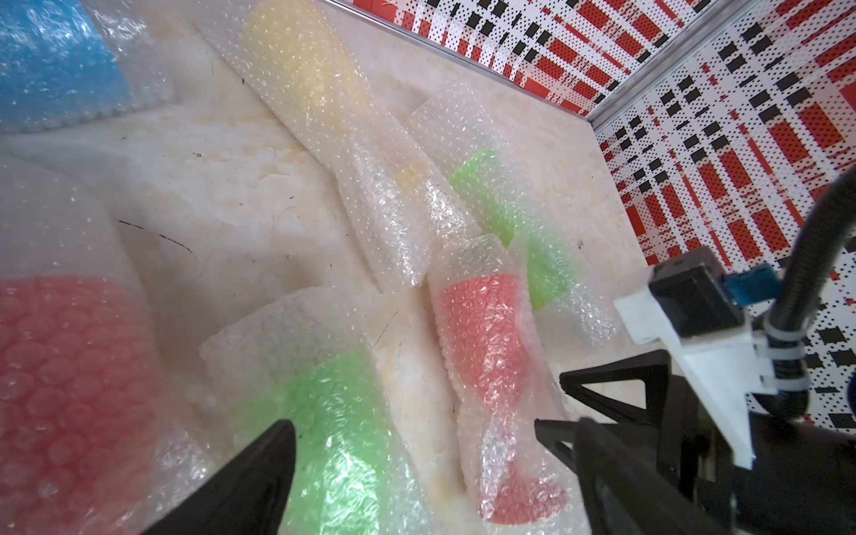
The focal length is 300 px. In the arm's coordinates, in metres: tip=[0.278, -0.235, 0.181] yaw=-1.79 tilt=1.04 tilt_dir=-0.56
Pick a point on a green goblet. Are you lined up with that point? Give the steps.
Green goblet: pixel (324, 407)
Spot straight below the gripper: (351, 433)
Offset right in the image ≈ -0.017 m
Offset up in the image ≈ 0.011 m
Image right, in the arm's axes = (cos(yaw), sin(yaw)) = (cos(-1.79), sin(-1.79)) = (-0.217, -0.976)
Image up, in the arm's axes = (-sin(yaw), cos(yaw)) = (0.976, -0.217)
Move = offset right × image right + offset up × image up = -0.017 × (-0.217, -0.976) + 0.011 × (0.976, -0.217) = (0.014, 0.014) m
Goal = tip + move = (0.278, -0.235) + (0.014, 0.014) = (0.292, -0.221) m
Length of the move = √(0.014² + 0.014²) = 0.01980 m
Lined up (within 0.02 m)? 0.01980 < 0.02, so yes
